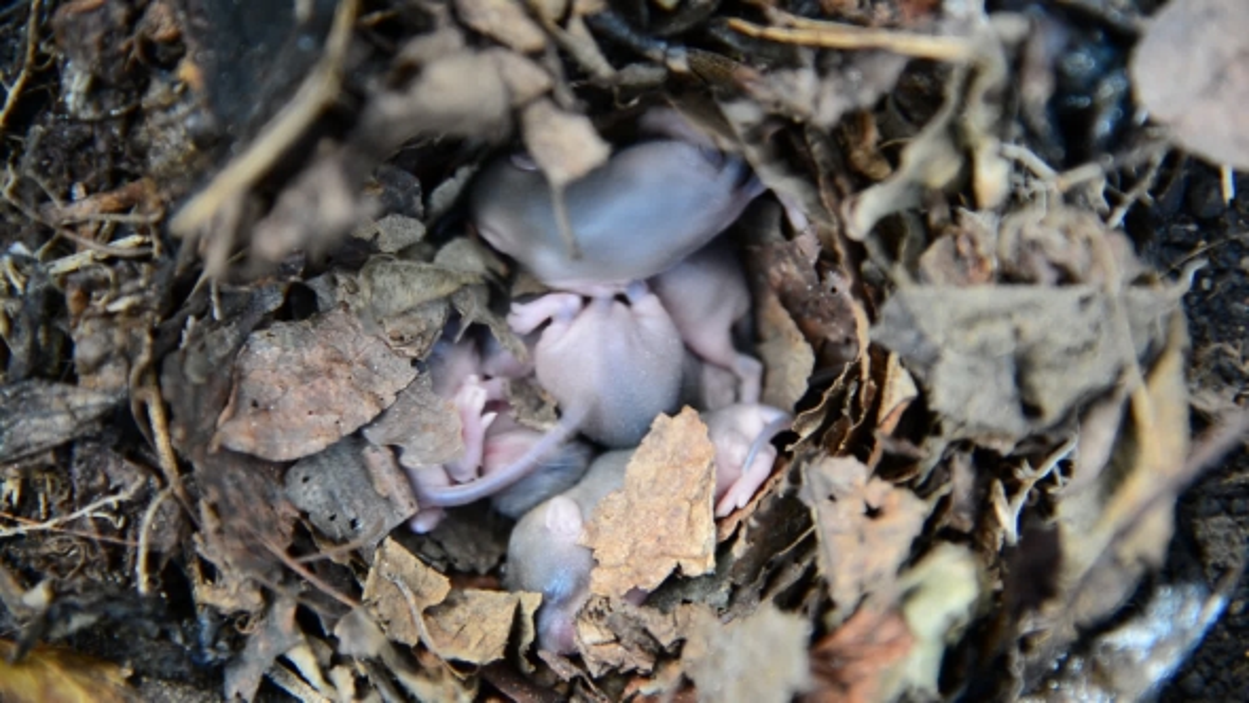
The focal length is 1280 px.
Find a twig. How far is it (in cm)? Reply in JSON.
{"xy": [858, 39], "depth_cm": 13.2}
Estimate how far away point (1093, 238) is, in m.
0.133
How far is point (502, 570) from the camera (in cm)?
17.8
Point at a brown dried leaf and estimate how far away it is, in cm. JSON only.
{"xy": [1017, 350], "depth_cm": 13.3}
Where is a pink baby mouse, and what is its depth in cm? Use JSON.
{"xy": [612, 212], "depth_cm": 16.6}
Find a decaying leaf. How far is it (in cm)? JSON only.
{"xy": [1120, 507], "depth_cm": 12.9}
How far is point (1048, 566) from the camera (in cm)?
13.4
